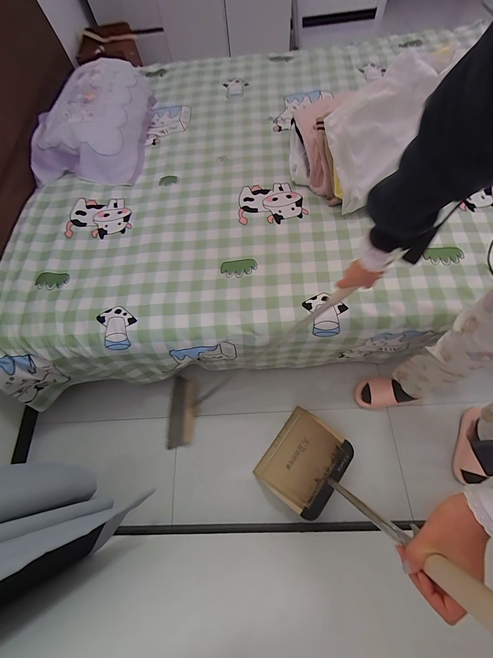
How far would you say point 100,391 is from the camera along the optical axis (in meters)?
1.20

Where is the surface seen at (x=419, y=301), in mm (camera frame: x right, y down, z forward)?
(478, -75, 750)

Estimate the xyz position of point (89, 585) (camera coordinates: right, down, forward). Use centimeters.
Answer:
(-33.8, 55.1, 58.4)

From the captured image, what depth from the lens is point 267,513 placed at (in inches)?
35.40

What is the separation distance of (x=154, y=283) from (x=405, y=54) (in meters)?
0.90

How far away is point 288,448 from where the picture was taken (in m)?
0.98

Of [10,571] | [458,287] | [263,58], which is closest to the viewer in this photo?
[10,571]

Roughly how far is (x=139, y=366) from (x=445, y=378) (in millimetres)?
932

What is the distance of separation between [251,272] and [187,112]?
2.891 feet

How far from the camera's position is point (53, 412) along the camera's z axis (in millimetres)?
1110

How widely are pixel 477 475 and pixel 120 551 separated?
109.7 centimetres

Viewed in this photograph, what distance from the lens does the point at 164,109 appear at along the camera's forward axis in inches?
46.59

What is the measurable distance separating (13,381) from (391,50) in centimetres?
215.0

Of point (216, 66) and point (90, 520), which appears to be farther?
point (216, 66)

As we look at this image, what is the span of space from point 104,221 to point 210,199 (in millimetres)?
383

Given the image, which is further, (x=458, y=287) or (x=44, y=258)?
(x=44, y=258)

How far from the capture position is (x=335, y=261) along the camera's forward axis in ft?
2.71

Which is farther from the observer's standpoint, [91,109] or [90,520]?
[91,109]

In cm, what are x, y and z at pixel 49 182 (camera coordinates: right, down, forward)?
(-75.4, -56.3, 104.1)

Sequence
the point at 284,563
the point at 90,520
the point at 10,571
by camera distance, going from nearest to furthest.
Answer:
1. the point at 10,571
2. the point at 90,520
3. the point at 284,563

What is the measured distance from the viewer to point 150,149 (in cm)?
109.8

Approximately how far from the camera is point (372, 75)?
47.04 inches

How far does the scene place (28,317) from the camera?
0.82 m
